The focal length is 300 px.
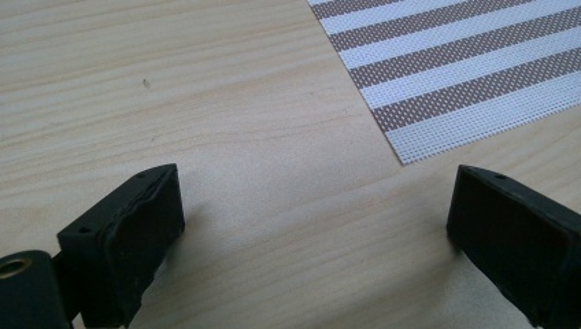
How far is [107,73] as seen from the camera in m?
0.129

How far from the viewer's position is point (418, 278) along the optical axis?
0.092 m

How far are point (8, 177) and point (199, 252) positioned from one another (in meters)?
0.077

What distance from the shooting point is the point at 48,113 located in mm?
119

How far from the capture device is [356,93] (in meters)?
0.124

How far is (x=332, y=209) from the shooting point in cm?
10.2

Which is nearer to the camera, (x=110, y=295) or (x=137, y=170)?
(x=110, y=295)

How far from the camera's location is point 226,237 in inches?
3.82

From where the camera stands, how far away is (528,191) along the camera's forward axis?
0.066 metres

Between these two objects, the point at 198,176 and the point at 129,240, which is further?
the point at 198,176

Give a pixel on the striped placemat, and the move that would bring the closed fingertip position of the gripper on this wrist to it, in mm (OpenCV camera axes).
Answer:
(473, 76), offset (70, -46, 15)

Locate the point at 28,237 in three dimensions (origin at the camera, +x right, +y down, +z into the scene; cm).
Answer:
(-8.6, 2.4, 9.7)

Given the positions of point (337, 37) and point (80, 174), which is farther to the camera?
point (337, 37)

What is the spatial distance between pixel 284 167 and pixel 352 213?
0.029 meters

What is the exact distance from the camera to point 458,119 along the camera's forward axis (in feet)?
0.386

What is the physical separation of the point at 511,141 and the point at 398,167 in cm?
4.7

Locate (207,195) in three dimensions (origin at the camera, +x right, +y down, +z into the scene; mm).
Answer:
(-29, 11, 104)

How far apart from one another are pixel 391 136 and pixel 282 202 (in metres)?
0.049
